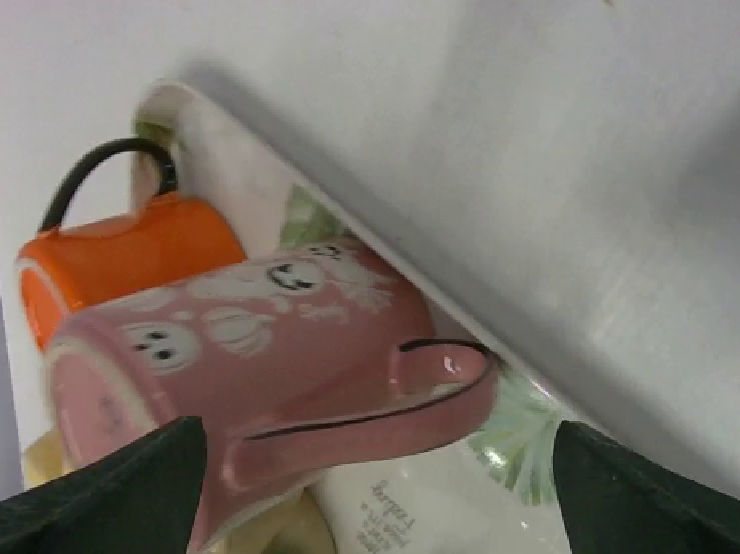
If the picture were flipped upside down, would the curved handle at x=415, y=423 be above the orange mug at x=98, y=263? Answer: yes
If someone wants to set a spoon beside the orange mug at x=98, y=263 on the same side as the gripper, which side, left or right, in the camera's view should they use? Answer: right
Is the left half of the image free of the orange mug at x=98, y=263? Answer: no
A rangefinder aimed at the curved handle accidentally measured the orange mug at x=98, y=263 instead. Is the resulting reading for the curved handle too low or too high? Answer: too high
